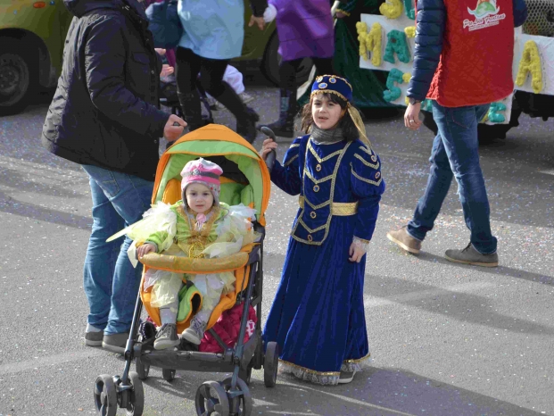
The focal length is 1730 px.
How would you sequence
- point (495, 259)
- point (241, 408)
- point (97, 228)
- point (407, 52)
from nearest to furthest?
point (241, 408), point (97, 228), point (495, 259), point (407, 52)

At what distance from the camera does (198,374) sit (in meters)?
8.45

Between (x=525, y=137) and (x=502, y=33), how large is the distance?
6.74 meters

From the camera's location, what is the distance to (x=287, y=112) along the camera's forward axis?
17.1m

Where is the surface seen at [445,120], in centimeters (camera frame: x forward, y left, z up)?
(1101, -107, 55)

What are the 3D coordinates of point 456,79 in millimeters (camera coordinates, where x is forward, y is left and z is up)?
(10873, -1124, 803)

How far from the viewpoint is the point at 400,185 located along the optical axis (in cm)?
1464

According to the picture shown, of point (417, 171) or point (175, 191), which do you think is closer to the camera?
point (175, 191)

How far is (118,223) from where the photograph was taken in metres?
9.02

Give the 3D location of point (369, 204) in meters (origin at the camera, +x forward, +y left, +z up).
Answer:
(8.19, -0.44, 0.01)

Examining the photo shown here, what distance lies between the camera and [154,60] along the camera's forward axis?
8.67 metres

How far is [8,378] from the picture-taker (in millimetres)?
8245

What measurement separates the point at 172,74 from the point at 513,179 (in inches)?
171

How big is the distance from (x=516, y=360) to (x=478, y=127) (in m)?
7.97

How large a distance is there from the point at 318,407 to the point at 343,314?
0.55 meters

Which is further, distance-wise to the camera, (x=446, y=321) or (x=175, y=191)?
(x=446, y=321)

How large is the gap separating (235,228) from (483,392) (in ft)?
4.90

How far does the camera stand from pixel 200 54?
15.4 metres

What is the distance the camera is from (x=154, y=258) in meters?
7.28

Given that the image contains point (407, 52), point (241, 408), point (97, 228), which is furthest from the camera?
point (407, 52)

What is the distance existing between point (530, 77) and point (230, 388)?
6.98 meters

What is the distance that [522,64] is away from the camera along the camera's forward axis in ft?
44.7

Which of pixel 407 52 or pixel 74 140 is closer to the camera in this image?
pixel 74 140
